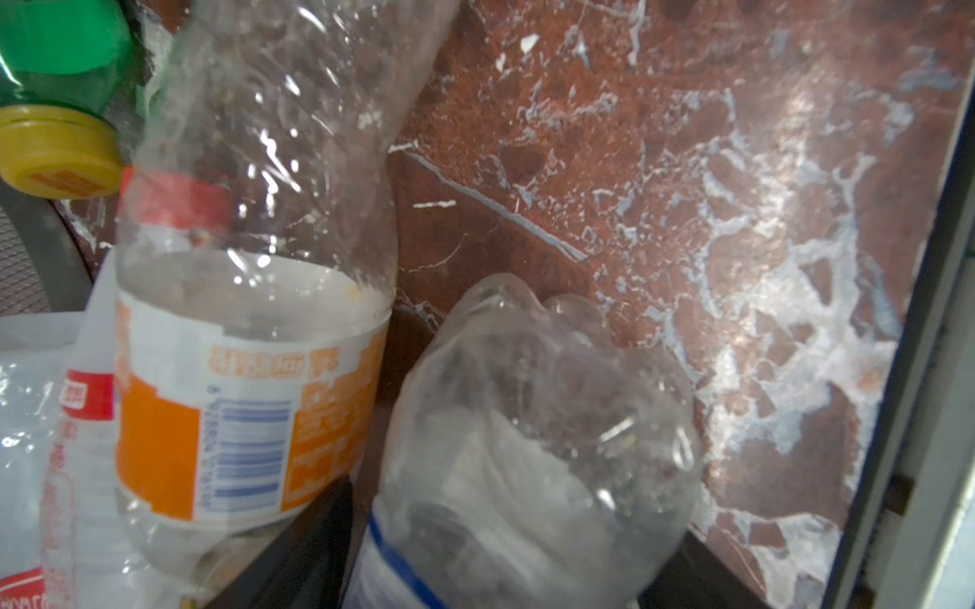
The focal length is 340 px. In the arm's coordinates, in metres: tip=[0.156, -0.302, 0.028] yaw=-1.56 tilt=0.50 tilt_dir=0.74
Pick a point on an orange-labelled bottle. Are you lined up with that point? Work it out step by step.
Orange-labelled bottle: at (248, 369)
Spot straight below the gripper: (504, 458)
Gap right in the image ≈ -0.037 m
Gap up in the image ≈ 0.041 m
Image right, in the arm's axes = (cos(yaw), sin(yaw)) = (cos(-1.56), sin(-1.56)) = (0.011, -1.000)
Image up, in the arm's axes = (-sin(yaw), cos(yaw)) = (1.000, 0.011)
Move = gap right × image right + gap up × image up = -0.037 × (0.011, -1.000) + 0.041 × (1.000, 0.011) = (0.041, 0.037) m
Target = tip + move = (0.156, -0.302) + (0.041, 0.037) = (0.197, -0.265) m
Distance to move = √(0.041² + 0.037²) = 0.055 m
Lined up (within 0.02 m)? 0.055 ≥ 0.02, so no
